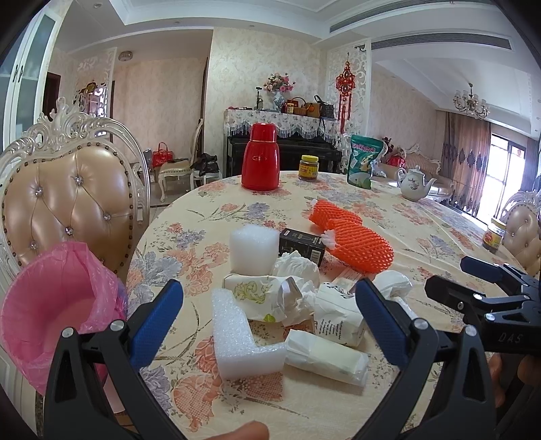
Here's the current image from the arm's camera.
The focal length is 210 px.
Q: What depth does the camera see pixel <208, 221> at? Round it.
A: I'd say 48 centimeters.
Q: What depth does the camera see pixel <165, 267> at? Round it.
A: I'd say 31 centimeters.
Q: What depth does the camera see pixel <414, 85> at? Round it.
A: I'd say 308 centimeters.
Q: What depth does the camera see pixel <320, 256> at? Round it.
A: I'd say 34 centimeters.
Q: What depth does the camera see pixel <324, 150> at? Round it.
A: I'd say 264 centimeters.
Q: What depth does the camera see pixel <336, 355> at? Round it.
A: I'd say 17 centimeters.
